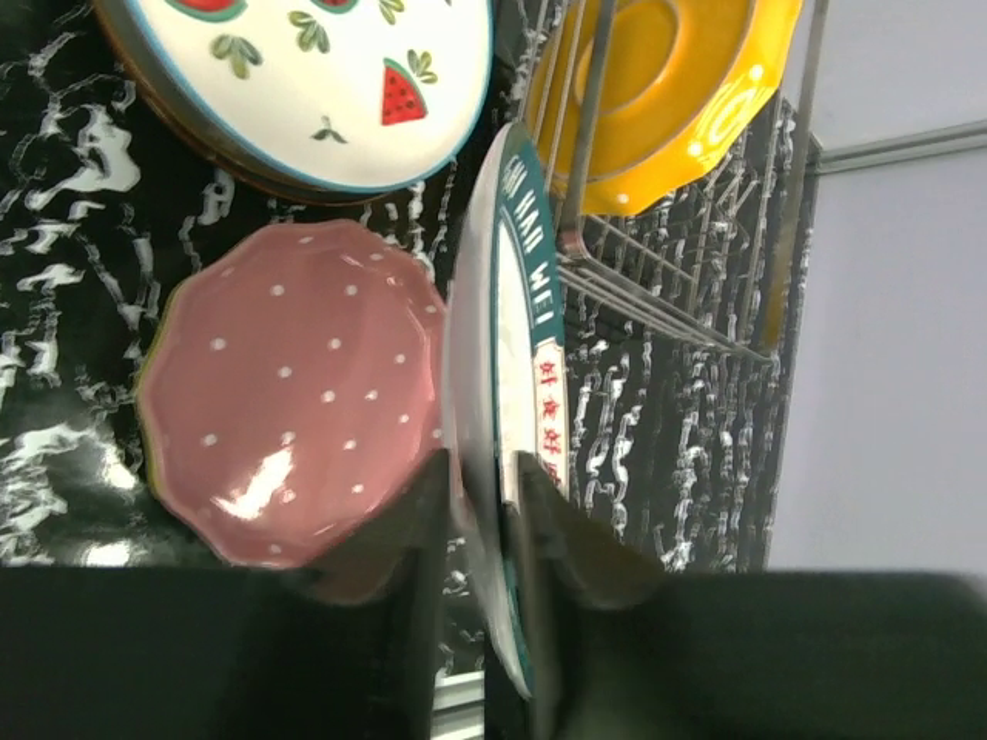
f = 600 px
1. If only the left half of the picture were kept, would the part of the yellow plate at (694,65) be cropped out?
Yes
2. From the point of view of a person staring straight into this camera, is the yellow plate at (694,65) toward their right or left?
Left
